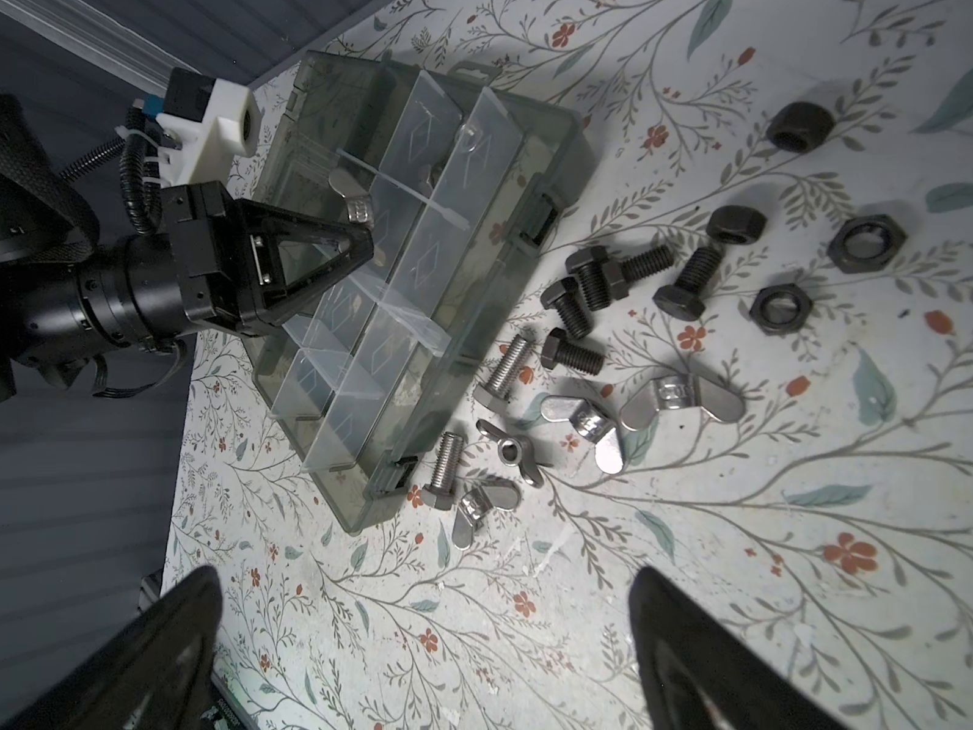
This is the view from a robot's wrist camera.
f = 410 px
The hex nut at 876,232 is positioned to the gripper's right.
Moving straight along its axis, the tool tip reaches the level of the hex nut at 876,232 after 11.6 cm.
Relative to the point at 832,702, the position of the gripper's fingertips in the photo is higher.
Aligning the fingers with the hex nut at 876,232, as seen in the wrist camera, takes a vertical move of 5.2 cm up.
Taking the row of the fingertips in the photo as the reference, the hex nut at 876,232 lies above it.
